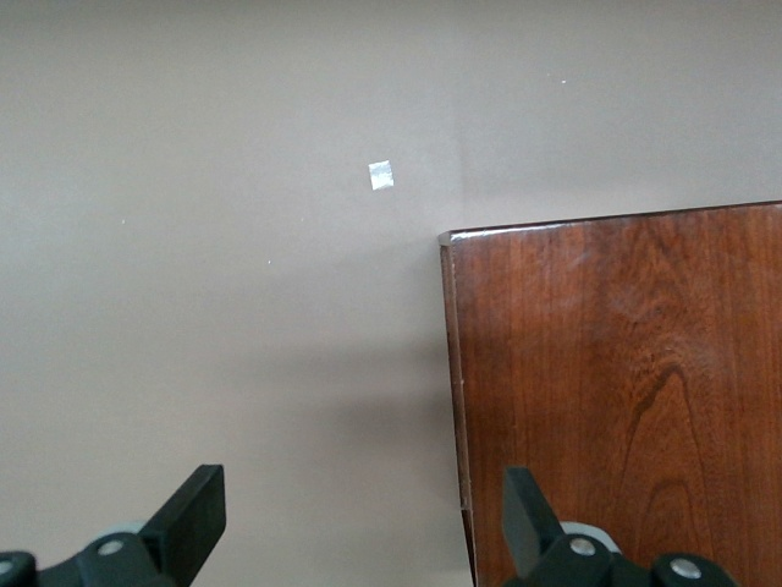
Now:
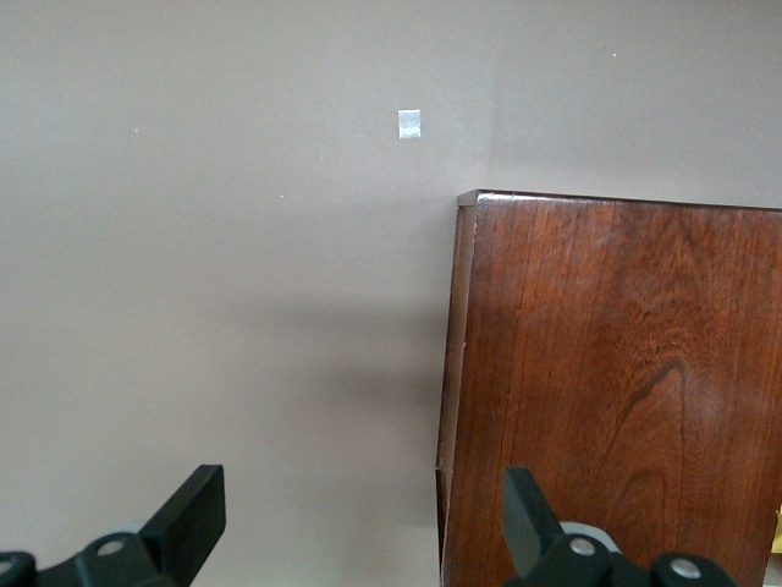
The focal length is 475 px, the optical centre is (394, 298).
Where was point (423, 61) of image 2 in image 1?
[384, 116]
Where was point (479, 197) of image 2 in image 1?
[453, 238]
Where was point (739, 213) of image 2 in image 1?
[704, 214]
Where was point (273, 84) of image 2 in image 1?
[246, 159]
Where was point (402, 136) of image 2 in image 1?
[376, 187]
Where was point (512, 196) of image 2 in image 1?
[483, 232]
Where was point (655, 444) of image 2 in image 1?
[670, 452]
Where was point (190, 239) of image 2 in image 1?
[186, 316]
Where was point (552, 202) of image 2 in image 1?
[523, 231]
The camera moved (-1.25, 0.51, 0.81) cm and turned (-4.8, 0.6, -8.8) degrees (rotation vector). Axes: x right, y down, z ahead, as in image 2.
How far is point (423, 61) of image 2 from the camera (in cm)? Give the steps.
Same point in image 1: (384, 116)
Lens distortion: small
Corrected for the turn = (384, 116) rotated by (4.8, -0.6, 8.8) degrees = (411, 69)
Shift in x = 411 - 423 = -12 px
Pixels from centre = 411 - 394 = 17 px
Depth = (focal length × move right - pixels from centre × move ahead) / shift = (475 × (-1.25) - 17 × 0.81) / (-12) = (-593.75 - 13.77) / (-12) = -607.52 / (-12) = 50.6 cm
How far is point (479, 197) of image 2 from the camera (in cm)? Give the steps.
Same point in image 1: (453, 238)
Lens distortion: small
Corrected for the turn = (453, 238) rotated by (4.8, -0.6, 8.8) degrees = (460, 207)
Shift in x = 460 - 479 = -19 px
Pixels from centre = 460 - 394 = 66 px
Depth = (focal length × move right - pixels from centre × move ahead) / shift = (475 × (-1.25) - 66 × 0.81) / (-19) = (-593.75 - 53.46) / (-19) = -647.21 / (-19) = 34.1 cm
